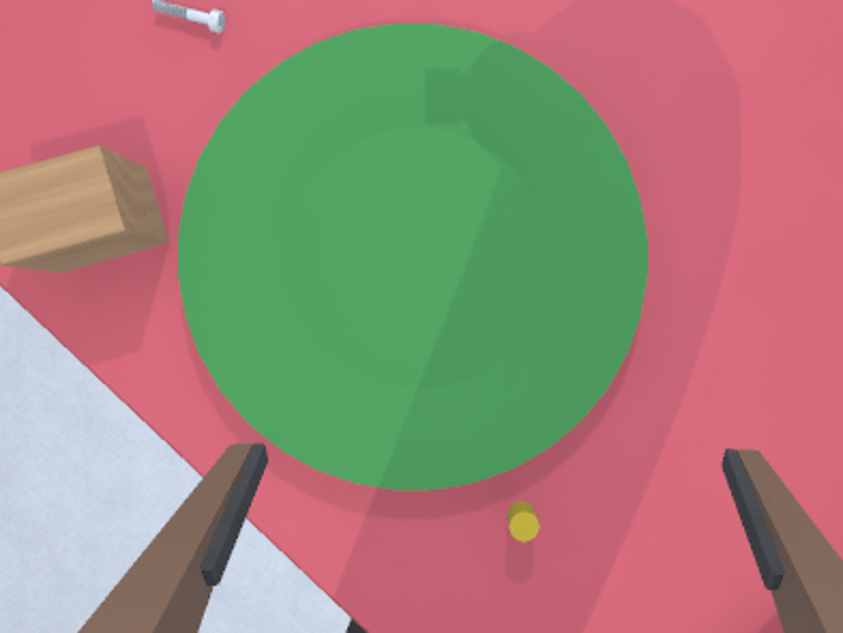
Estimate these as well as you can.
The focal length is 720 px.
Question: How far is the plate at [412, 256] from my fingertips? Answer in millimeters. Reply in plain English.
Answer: About 276 millimetres from the plate at [412, 256].

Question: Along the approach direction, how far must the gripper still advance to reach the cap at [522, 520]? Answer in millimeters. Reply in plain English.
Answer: About 166 millimetres, forward only.

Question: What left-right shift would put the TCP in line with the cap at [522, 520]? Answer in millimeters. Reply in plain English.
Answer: 10 millimetres right to line up with the cap at [522, 520].

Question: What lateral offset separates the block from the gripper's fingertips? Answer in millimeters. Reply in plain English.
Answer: Around 204 millimetres left.

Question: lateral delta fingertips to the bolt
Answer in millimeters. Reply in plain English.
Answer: 164 millimetres left, roughly.

